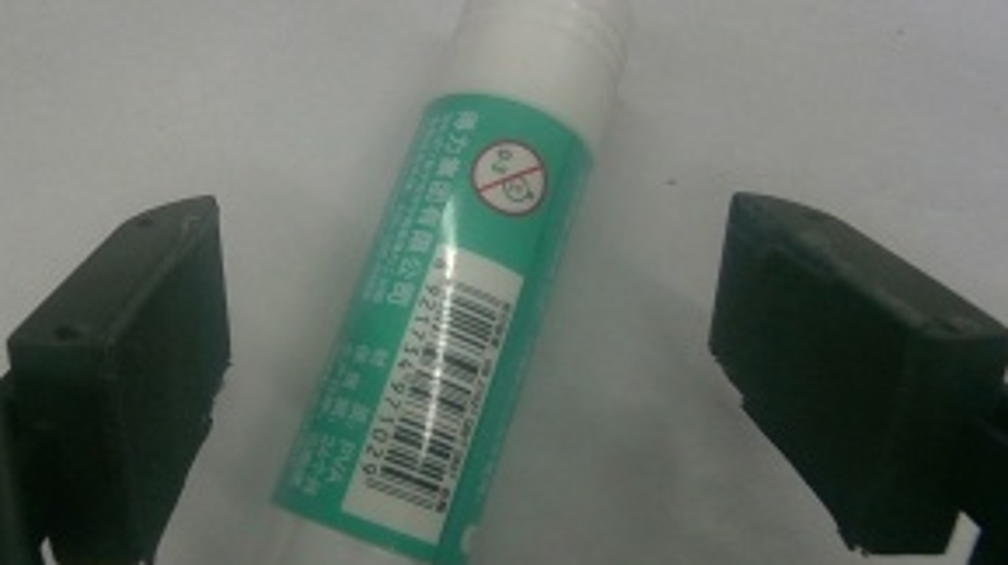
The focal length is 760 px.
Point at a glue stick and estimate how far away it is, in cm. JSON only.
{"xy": [395, 451], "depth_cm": 8.3}
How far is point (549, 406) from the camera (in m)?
0.109
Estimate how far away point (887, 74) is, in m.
0.127
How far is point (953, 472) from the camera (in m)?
0.068
